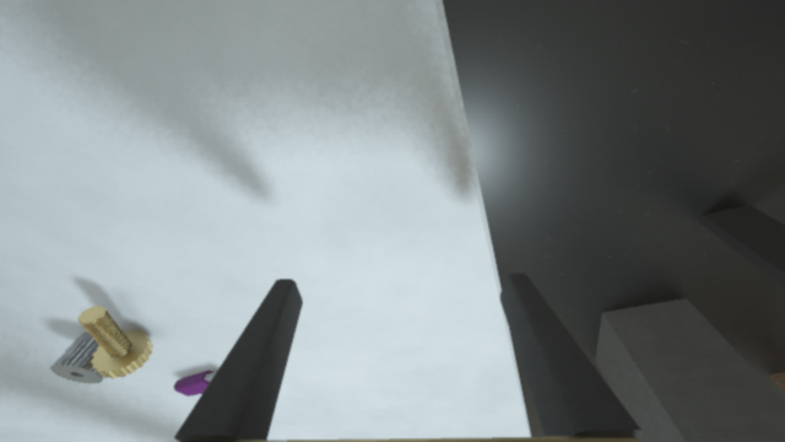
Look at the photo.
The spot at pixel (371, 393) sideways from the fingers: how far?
Left: 19 millimetres.
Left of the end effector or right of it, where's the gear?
Left.
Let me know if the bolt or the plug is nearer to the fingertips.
The bolt.
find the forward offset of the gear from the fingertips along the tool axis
14 millimetres.
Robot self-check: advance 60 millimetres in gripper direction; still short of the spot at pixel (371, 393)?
No.
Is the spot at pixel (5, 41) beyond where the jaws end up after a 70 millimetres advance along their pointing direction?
No.
